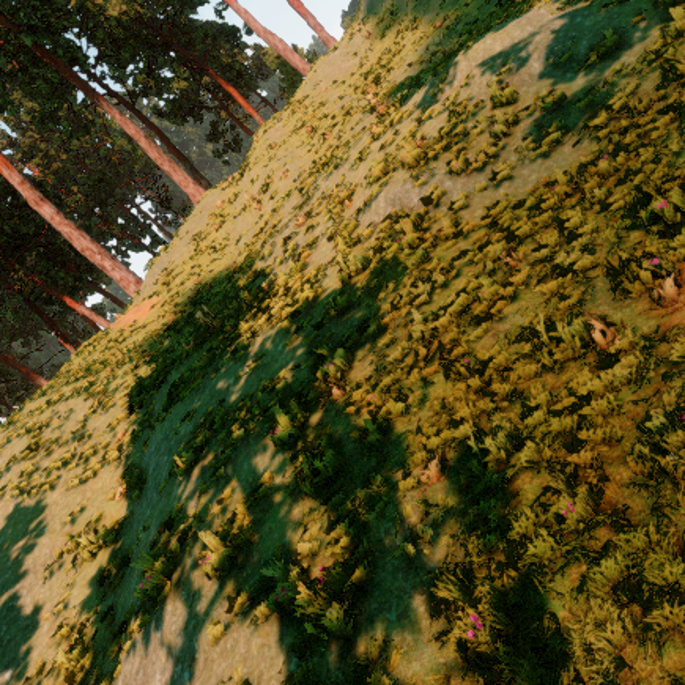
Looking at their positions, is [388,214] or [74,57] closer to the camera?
[388,214]

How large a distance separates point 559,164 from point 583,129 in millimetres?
712

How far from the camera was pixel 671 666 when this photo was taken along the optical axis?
324 cm

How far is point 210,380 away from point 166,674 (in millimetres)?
5447

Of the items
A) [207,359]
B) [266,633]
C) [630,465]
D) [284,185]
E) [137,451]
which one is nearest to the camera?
[630,465]

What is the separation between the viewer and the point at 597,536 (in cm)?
411

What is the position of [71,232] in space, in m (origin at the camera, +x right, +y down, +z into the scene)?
(-14.76, -6.15, 28.04)

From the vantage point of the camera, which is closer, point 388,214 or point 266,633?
point 266,633

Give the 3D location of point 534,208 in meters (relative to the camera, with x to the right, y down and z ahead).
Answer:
(3.21, -2.25, 8.09)

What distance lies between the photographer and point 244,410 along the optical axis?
9.23 m

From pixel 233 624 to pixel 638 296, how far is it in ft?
19.8

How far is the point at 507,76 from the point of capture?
1107 centimetres

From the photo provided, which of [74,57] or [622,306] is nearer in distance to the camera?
[622,306]

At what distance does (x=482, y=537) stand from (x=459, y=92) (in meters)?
11.1

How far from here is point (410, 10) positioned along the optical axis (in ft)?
71.3

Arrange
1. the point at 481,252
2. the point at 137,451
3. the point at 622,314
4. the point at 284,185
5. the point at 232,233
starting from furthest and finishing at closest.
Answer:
the point at 232,233 → the point at 284,185 → the point at 137,451 → the point at 481,252 → the point at 622,314

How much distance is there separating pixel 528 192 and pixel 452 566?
20.7 ft

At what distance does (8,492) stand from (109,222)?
46363 mm

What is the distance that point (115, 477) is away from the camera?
514 inches

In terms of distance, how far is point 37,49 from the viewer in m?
26.3

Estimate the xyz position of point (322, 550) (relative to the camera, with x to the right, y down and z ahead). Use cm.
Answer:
(-22, 240, 614)

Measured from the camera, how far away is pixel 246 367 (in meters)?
10.6

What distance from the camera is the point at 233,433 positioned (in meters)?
8.77
